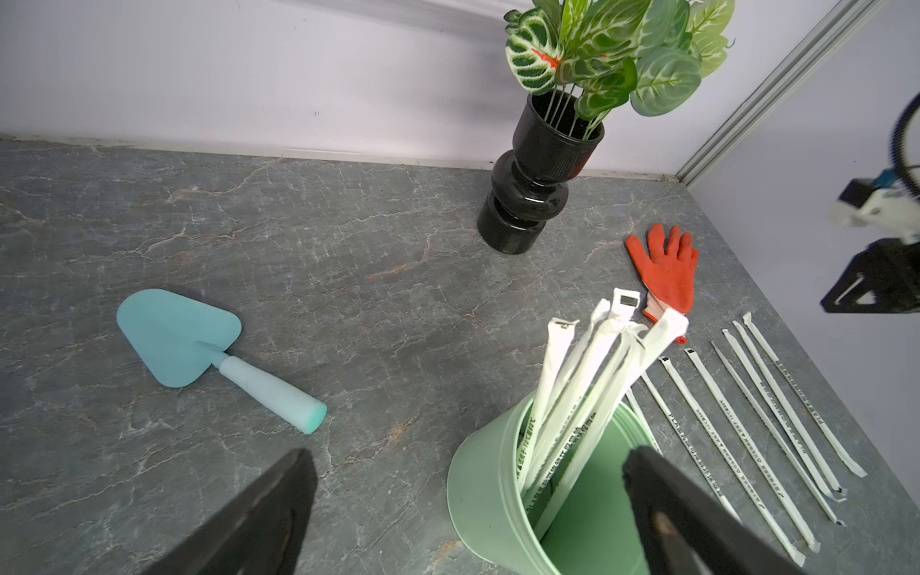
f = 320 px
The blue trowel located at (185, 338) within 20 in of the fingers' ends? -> Yes
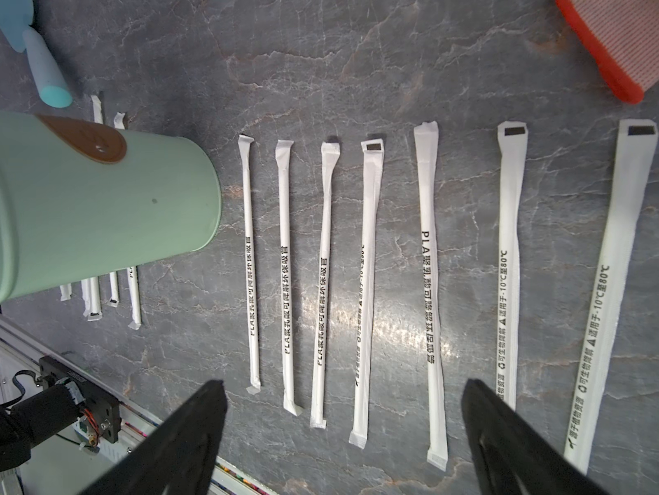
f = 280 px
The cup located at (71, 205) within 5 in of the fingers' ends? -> No
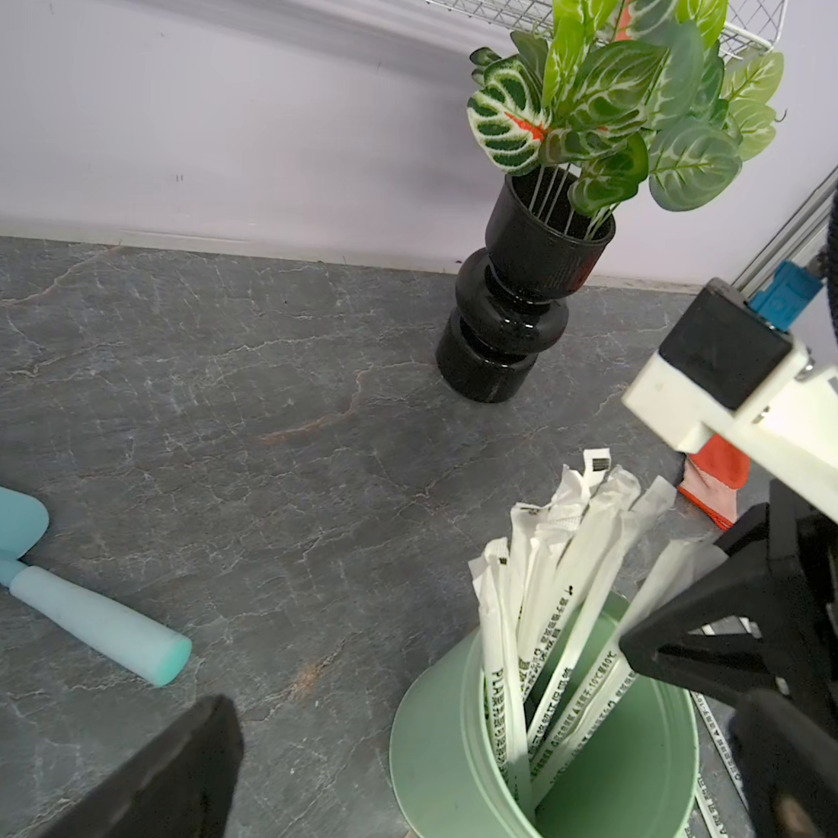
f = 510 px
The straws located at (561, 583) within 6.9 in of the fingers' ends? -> Yes
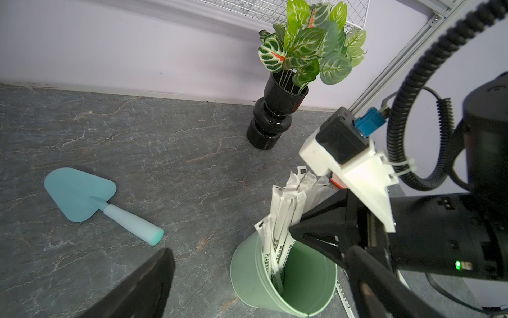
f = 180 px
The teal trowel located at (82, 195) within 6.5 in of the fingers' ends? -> No
